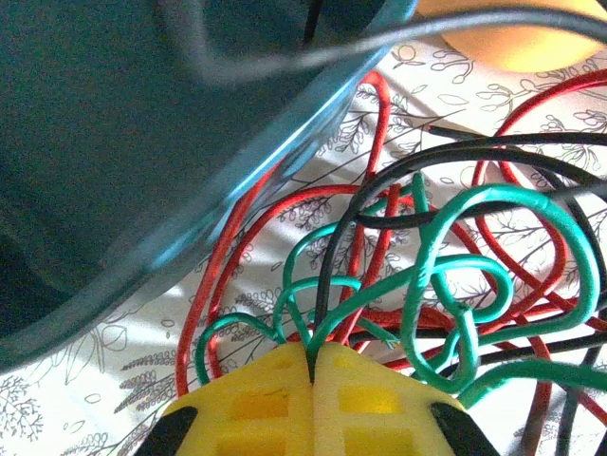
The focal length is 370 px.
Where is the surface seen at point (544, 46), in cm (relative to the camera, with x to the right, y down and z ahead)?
(7.6, -5.8, 11.7)

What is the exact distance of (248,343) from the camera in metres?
0.126

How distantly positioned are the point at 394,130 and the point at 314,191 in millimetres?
38

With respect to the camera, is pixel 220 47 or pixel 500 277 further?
pixel 220 47

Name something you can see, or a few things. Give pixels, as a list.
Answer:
- green cable (517, 198)

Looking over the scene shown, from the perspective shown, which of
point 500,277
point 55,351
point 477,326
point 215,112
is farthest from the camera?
point 215,112

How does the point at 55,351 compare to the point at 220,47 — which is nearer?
the point at 55,351

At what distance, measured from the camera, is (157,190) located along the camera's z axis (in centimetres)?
13.2

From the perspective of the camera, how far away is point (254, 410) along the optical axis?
0.068m

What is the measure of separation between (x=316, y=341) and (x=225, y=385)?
24 mm

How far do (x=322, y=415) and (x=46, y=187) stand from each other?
130 millimetres

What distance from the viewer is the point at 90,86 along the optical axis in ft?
0.460

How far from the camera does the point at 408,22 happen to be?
0.070 metres

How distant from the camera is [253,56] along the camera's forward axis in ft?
0.460

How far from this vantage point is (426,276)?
77 mm

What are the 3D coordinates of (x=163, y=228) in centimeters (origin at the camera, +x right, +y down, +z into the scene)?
(-2.5, 0.0, 6.5)

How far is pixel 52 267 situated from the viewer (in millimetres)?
126

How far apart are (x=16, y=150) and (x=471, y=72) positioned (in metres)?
0.175
